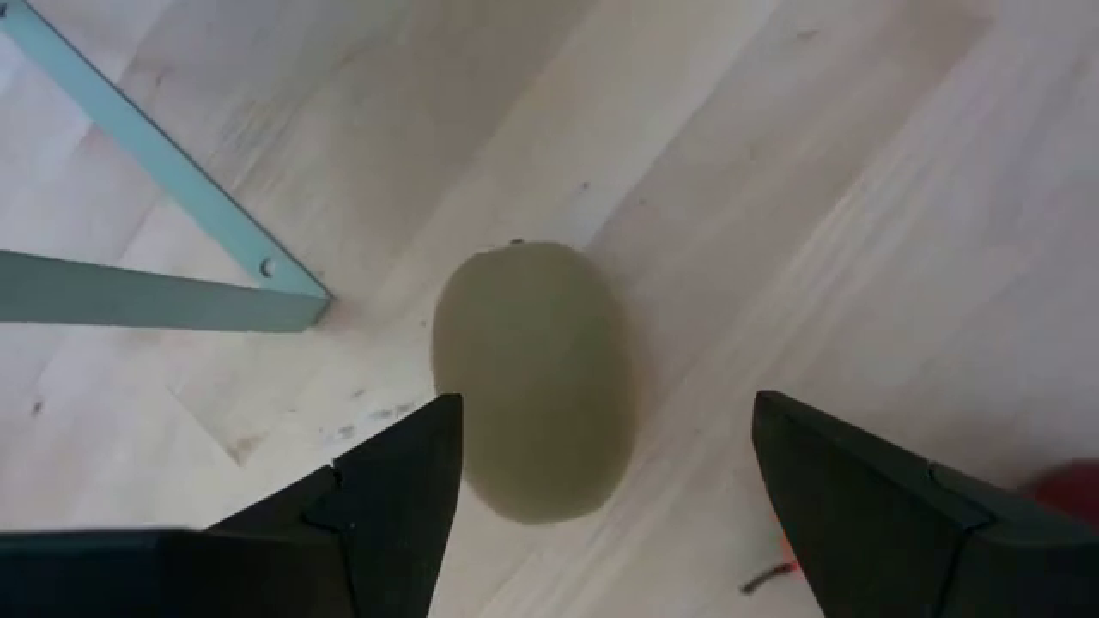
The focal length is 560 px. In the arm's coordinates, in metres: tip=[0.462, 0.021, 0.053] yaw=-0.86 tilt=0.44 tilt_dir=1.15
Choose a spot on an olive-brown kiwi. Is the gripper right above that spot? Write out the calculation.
Olive-brown kiwi: at (531, 378)
Going straight down, the gripper lands at: (623, 389)
Error right in the picture ≈ -0.024 m
Error up in the picture ≈ 0.004 m
Picture right, in the arm's axes = (cos(yaw), sin(yaw)) = (cos(-0.86), sin(-0.86)) = (0.652, -0.758)
Picture up, in the arm's axes = (-sin(yaw), cos(yaw)) = (0.758, 0.652)
Move = error right · picture right + error up · picture up = -0.024 · (0.652, -0.758) + 0.004 · (0.758, 0.652) = (-0.013, 0.021) m
Goal = tip + move = (0.462, 0.021) + (-0.013, 0.021) = (0.449, 0.042) m
Distance to move = √((-0.013)² + 0.021²) = 0.025 m
Lined up (within 0.02 m)? 0.025 ≥ 0.02, so no
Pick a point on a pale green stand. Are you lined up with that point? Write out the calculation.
Pale green stand: at (155, 292)
Going straight down, the gripper lands at: (623, 389)
Error right in the picture ≈ -0.098 m
Error up in the picture ≈ 0.025 m
Picture right, in the arm's axes = (cos(yaw), sin(yaw)) = (cos(-0.86), sin(-0.86)) = (0.652, -0.758)
Picture up, in the arm's axes = (-sin(yaw), cos(yaw)) = (0.758, 0.652)
Move = error right · picture right + error up · picture up = -0.098 · (0.652, -0.758) + 0.025 · (0.758, 0.652) = (-0.045, 0.091) m
Goal = tip + move = (0.462, 0.021) + (-0.045, 0.091) = (0.417, 0.112) m
Distance to move = √((-0.045)² + 0.091²) = 0.102 m
Lined up (within 0.02 m)? 0.102 ≥ 0.02, so no
